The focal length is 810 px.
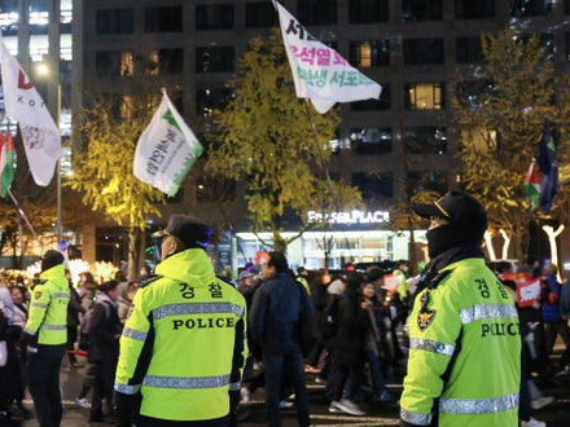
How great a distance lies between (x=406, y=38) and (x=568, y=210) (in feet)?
68.9

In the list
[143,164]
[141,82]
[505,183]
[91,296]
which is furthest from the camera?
[141,82]

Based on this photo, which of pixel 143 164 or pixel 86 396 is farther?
pixel 143 164

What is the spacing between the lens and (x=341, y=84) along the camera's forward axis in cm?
1644

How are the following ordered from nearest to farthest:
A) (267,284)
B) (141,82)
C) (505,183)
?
(267,284), (505,183), (141,82)

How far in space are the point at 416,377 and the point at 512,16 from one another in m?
56.4

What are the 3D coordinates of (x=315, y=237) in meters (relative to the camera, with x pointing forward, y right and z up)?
(51.55, 1.91, -1.52)

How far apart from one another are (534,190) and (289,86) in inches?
459

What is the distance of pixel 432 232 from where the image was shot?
3.81 metres

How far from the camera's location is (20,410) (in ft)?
35.2

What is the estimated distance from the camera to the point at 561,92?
3573 cm

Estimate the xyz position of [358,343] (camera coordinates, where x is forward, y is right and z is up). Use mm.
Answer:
(11374, 1017, -1816)

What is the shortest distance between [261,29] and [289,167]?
26769mm

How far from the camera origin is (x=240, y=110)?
106 feet

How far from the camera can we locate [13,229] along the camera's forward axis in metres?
46.0

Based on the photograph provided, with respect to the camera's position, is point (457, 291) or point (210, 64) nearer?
point (457, 291)

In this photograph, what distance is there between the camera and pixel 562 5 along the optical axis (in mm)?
55387

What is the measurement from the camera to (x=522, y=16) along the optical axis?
2210 inches

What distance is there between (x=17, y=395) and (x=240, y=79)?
90.4 ft

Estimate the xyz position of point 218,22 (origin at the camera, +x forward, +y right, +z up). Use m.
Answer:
(56.66, -4.67, 13.35)

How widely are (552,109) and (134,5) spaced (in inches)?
1364

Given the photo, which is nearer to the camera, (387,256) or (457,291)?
(457,291)

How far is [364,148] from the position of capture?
181ft
